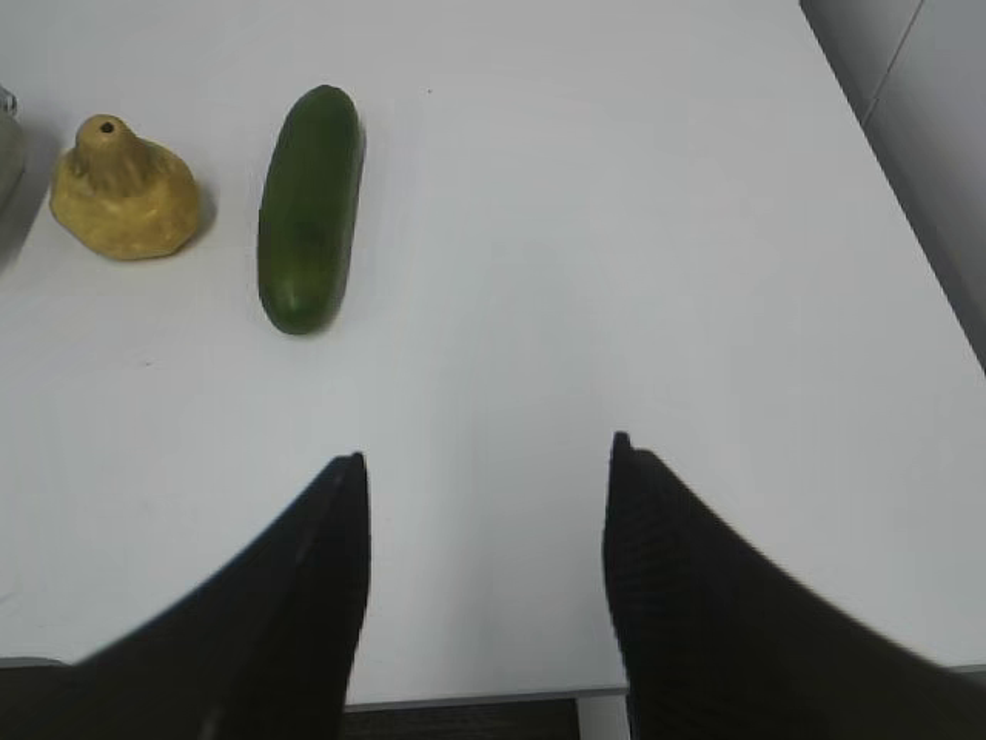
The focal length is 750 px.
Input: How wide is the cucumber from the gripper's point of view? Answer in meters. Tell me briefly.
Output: 0.053 meters
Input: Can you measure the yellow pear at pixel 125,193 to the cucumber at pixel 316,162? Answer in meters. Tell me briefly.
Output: About 0.100 meters.
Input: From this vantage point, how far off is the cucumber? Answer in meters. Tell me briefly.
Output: Somewhere near 0.430 meters.
